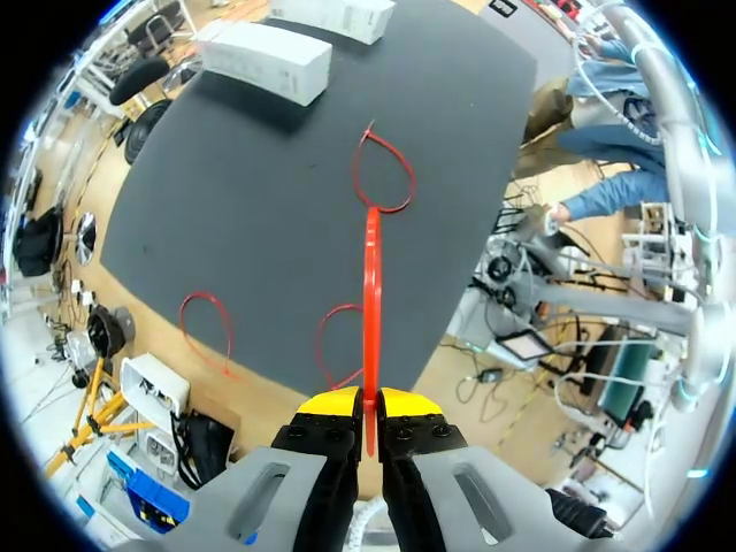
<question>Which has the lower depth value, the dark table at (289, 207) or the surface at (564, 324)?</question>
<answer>the dark table at (289, 207)</answer>
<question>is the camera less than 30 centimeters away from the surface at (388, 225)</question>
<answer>no</answer>
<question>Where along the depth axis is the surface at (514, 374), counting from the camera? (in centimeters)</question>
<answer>144.7 centimeters</answer>
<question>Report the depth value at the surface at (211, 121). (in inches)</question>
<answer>10.9 inches</answer>
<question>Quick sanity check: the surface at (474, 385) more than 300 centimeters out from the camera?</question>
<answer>no</answer>
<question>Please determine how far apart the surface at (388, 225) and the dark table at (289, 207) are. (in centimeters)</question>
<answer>15.3 centimeters</answer>
